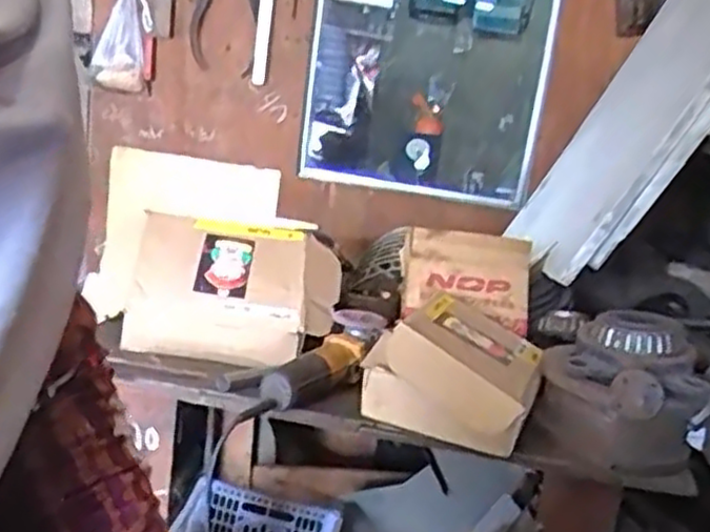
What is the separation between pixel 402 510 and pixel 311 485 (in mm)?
318

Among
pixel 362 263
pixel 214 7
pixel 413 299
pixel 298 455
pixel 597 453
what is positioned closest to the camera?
pixel 597 453

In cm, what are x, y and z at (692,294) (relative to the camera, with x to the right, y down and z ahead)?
(73.9, 6.3, 167.2)

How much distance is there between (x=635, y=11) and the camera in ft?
5.750

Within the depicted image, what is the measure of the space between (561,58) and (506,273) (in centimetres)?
86.3

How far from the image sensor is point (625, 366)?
1.001 m

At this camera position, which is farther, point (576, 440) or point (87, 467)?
point (576, 440)

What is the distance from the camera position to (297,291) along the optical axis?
118.7 centimetres

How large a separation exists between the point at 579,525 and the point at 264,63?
1.398 m

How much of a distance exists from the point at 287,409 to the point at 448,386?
0.698ft

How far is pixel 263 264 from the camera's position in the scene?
47.52 inches

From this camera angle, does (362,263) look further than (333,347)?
Yes

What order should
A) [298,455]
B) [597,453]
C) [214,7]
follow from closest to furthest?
[597,453], [214,7], [298,455]

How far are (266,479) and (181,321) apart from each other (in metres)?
1.005

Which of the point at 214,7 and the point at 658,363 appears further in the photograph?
the point at 214,7

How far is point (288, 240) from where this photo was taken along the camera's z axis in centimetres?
124.5

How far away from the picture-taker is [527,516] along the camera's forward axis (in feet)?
4.191

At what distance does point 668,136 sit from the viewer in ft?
4.148

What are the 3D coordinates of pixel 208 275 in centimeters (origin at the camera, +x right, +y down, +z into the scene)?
(-21.9, 1.5, 117.0)

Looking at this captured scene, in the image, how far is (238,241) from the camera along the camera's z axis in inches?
48.22

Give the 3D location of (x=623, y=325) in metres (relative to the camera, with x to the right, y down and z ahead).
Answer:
(0.374, 0.083, 1.067)

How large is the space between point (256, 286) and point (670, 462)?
2.067 feet

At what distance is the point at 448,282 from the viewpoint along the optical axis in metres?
1.294
